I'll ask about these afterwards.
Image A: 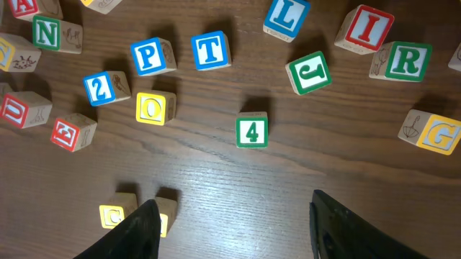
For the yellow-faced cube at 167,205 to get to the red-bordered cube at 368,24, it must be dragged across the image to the right.
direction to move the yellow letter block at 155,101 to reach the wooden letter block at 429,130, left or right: right
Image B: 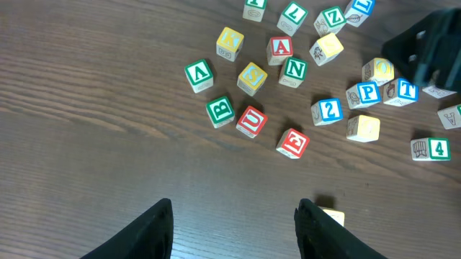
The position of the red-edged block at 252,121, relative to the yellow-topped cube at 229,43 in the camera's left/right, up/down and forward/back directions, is 3 cm right, 11 cm down and 2 cm back.
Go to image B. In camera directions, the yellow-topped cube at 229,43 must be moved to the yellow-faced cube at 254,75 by 3 cm right, 5 cm down and 1 cm back.
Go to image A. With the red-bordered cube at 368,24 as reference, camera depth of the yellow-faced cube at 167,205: farther.
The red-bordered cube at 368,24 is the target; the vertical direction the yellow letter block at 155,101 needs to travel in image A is up.
